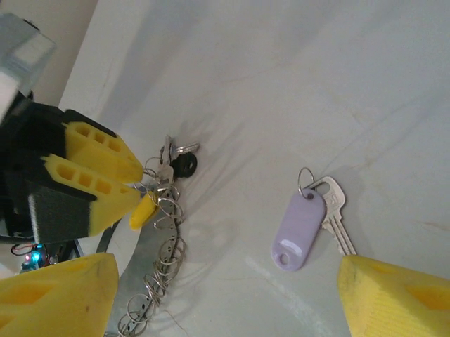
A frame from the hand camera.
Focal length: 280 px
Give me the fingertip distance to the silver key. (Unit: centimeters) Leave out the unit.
7.8
